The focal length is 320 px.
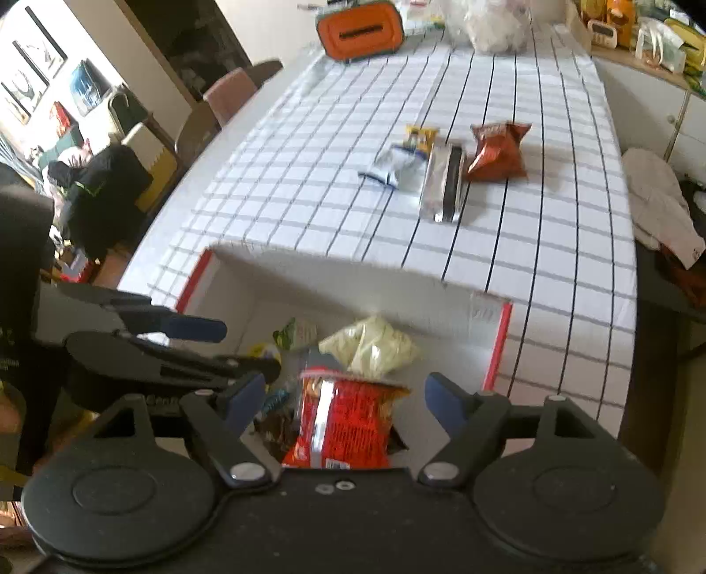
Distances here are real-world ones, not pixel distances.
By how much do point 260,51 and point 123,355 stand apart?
146.4 cm

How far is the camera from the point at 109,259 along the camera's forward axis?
5.700ft

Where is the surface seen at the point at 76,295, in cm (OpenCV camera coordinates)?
(-17.1, -0.3, 15.7)

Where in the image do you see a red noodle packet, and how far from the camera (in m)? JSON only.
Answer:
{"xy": [348, 428], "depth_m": 0.226}

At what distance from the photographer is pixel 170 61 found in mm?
2508

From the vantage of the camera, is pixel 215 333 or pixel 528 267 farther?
pixel 528 267

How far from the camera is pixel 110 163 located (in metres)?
1.34

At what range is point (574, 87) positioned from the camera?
40.0cm

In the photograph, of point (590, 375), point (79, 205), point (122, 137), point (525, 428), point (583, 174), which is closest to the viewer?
point (525, 428)

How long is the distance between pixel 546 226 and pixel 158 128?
7.276ft

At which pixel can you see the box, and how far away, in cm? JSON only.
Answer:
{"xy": [331, 261], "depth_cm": 25.1}

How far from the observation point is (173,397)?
0.390 ft

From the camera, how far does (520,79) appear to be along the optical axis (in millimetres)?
447

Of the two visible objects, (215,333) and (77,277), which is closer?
(215,333)

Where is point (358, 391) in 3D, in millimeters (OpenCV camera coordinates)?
(9, 67, 235)

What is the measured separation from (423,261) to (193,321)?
0.786 ft

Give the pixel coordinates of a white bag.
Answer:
[493, 22]

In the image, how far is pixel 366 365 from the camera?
27.7 centimetres

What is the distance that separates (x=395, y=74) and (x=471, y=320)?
570 mm

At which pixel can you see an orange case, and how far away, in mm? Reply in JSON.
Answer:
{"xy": [362, 32], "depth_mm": 551}

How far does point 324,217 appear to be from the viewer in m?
0.42
